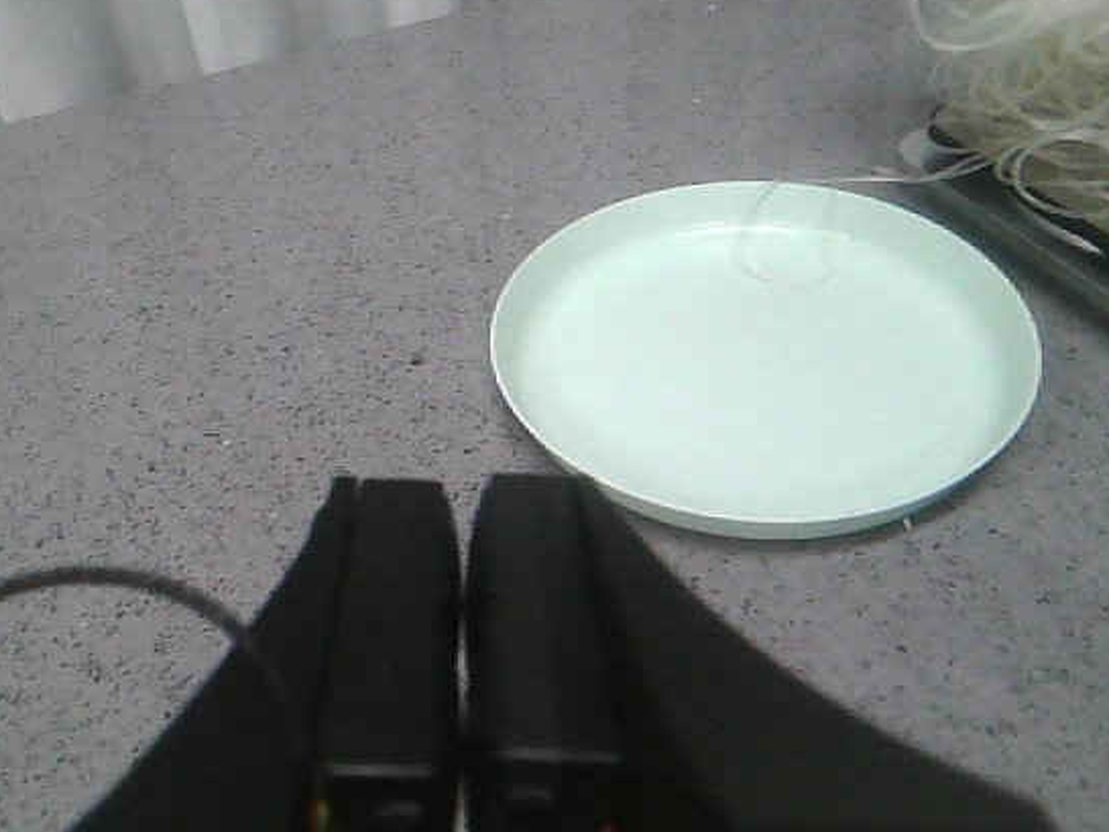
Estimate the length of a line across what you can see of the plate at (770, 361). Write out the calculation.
Physical size ≈ 17.7 cm
Opposite edges: (493, 360), (1040, 360)
Size in pixels = 1040 − 493 = 547 px
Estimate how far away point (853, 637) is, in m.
0.278
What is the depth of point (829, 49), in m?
0.559
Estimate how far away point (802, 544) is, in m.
0.304
